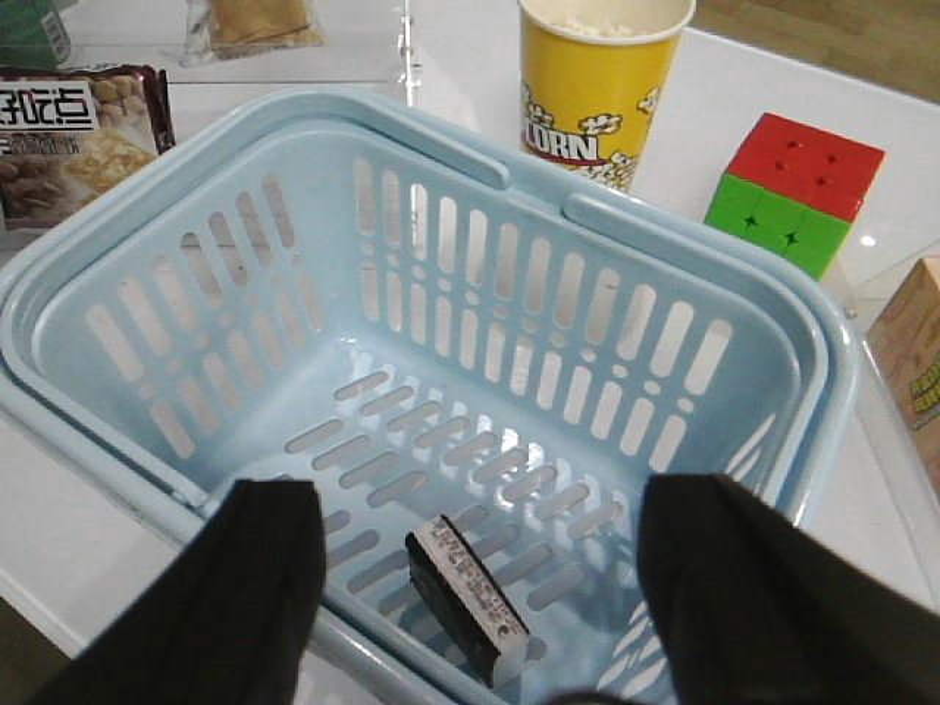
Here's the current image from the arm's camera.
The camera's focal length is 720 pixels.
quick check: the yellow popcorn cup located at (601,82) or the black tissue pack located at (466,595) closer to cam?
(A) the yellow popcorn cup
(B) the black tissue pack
(B)

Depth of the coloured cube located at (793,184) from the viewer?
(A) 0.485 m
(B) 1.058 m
(A)

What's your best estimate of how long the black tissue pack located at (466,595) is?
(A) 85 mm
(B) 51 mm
(A)

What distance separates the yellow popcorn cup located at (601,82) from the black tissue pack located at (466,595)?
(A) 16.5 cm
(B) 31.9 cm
(B)

